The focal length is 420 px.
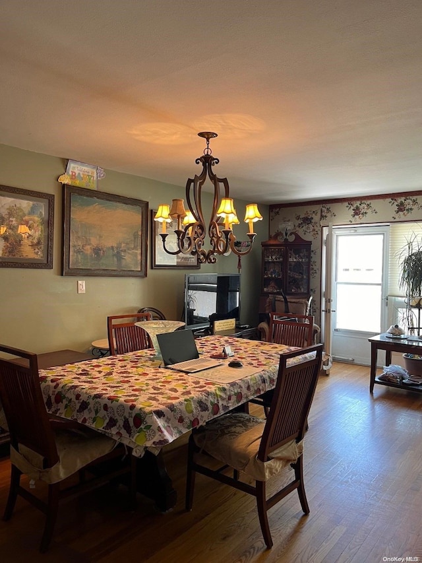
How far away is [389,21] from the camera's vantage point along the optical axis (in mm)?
1576

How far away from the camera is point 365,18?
1562 mm

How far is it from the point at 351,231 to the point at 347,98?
3.81m

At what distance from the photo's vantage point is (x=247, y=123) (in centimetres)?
268

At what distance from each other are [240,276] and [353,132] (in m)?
2.94

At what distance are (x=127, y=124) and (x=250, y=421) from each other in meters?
2.01

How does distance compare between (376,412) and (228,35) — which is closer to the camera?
(228,35)

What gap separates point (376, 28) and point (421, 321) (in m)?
4.60

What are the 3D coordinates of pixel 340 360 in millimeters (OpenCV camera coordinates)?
(1873, 1134, 6027)

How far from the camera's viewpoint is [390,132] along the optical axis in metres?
2.85

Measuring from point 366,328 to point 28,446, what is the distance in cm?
491

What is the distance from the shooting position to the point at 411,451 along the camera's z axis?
10.1 ft

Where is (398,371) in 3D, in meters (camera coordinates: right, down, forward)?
(2.06, 0.99, 4.58)

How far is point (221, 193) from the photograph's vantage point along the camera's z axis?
5238 mm

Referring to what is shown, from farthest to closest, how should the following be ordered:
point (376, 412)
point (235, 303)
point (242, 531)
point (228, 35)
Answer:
point (235, 303)
point (376, 412)
point (242, 531)
point (228, 35)

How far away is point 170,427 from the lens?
178 centimetres

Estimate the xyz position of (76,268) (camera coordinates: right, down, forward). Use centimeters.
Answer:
(-121, -12, 374)

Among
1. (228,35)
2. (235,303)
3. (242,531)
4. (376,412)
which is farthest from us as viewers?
(235,303)

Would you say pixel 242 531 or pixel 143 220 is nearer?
pixel 242 531

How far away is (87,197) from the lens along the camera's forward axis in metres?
3.81

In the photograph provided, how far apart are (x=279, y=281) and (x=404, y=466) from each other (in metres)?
3.28

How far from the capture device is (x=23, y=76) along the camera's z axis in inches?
81.1
